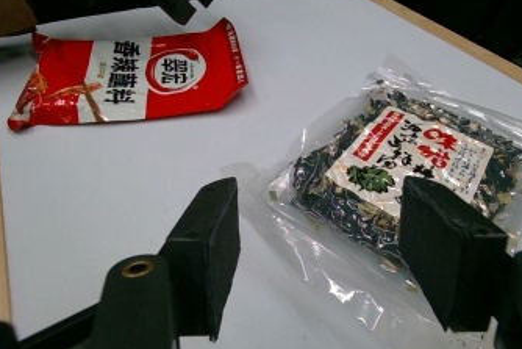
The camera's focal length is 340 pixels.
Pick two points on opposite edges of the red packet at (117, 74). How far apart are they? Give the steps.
Real size ≈ 20.4 cm
Edges: (26, 82), (244, 64)
Apparent size = √((244 − 26)² + (82 − 64)²) = 219 px
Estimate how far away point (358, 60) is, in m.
0.41
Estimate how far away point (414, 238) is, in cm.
9.1
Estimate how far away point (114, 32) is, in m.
0.42
